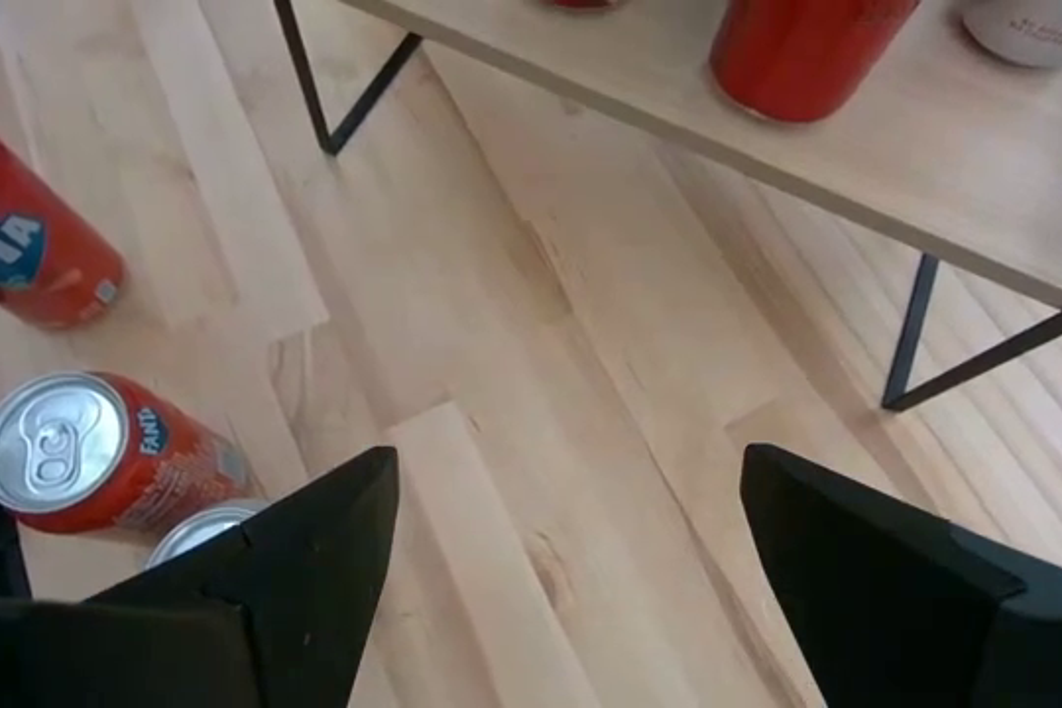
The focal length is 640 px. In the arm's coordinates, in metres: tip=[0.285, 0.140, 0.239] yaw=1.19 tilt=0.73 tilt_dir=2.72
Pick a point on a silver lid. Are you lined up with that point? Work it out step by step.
Silver lid: at (58, 429)
Where the gripper would land, going straight down: (524, 560)
Gap right in the image ≈ -0.184 m
Gap up in the image ≈ 0.039 m
Image right, in the arm's axes = (cos(yaw), sin(yaw)) = (cos(1.19), sin(1.19)) = (0.372, 0.928)
Image up, in the arm's axes = (-sin(yaw), cos(yaw)) = (-0.928, 0.372)
Move = gap right × image right + gap up × image up = -0.184 × (0.372, 0.928) + 0.039 × (-0.928, 0.372) = (-0.105, -0.156) m
New position = tip + move = (0.285, 0.140) + (-0.105, -0.156) = (0.180, -0.016) m
Distance to move = √((-0.105)² + (-0.156)²) = 0.188 m
Lined up (within 0.02 m)? 0.188 ≥ 0.02, so no
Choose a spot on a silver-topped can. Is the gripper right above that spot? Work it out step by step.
Silver-topped can: at (1037, 32)
Where the gripper would land, going straight down: (524, 560)
Gap right in the image ≈ 0.224 m
Gap up in the image ≈ 0.217 m
Image right, in the arm's axes = (cos(yaw), sin(yaw)) = (cos(1.19), sin(1.19)) = (0.372, 0.928)
Image up, in the arm's axes = (-sin(yaw), cos(yaw)) = (-0.928, 0.372)
Move = gap right × image right + gap up × image up = 0.224 × (0.372, 0.928) + 0.217 × (-0.928, 0.372) = (-0.118, 0.289) m
New position = tip + move = (0.285, 0.140) + (-0.118, 0.289) = (0.167, 0.429) m
Distance to move = √((-0.118)² + 0.289²) = 0.312 m
Lined up (within 0.02 m)? 0.312 ≥ 0.02, so no
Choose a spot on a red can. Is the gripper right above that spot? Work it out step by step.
Red can: at (795, 52)
Where the gripper would land, going straight down: (524, 560)
Gap right in the image ≈ 0.099 m
Gap up in the image ≈ 0.180 m
Image right, in the arm's axes = (cos(yaw), sin(yaw)) = (cos(1.19), sin(1.19)) = (0.372, 0.928)
Image up, in the arm's axes = (-sin(yaw), cos(yaw)) = (-0.928, 0.372)
Move = gap right × image right + gap up × image up = 0.099 × (0.372, 0.928) + 0.180 × (-0.928, 0.372) = (-0.130, 0.159) m
New position = tip + move = (0.285, 0.140) + (-0.130, 0.159) = (0.155, 0.299) m
Distance to move = √((-0.130)² + 0.159²) = 0.205 m
Lined up (within 0.02 m)? 0.205 ≥ 0.02, so no
